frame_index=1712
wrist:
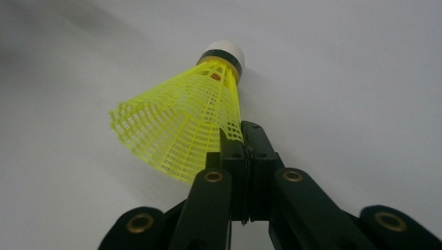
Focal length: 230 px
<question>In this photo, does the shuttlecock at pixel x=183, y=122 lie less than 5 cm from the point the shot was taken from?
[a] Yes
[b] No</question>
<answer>b</answer>
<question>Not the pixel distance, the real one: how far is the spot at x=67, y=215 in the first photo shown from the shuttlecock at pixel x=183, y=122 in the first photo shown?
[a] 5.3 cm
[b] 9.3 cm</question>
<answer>b</answer>
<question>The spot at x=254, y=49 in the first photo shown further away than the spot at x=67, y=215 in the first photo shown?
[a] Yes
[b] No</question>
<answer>a</answer>
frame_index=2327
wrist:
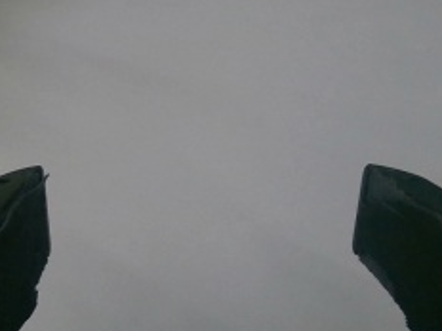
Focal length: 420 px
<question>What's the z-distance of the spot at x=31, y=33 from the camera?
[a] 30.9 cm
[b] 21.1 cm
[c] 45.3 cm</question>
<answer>a</answer>
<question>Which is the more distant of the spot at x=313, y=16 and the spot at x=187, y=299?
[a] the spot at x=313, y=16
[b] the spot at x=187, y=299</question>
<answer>a</answer>
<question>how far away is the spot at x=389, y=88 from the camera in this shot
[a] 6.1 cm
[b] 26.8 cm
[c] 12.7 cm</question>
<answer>b</answer>
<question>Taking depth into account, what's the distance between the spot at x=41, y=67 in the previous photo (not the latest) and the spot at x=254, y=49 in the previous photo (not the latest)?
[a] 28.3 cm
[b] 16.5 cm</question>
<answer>b</answer>
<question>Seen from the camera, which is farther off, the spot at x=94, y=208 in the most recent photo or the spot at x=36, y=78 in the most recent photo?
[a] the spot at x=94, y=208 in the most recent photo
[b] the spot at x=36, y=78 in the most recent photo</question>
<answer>b</answer>
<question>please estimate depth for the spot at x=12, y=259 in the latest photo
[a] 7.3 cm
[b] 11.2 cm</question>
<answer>a</answer>
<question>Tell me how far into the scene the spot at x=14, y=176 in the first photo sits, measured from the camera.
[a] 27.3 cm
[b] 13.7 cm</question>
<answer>b</answer>
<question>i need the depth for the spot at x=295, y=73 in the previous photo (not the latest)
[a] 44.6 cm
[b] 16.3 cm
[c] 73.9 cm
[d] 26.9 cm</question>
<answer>b</answer>
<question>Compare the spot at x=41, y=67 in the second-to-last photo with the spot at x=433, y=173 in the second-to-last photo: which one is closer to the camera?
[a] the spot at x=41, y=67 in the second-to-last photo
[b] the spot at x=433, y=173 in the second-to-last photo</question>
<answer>b</answer>
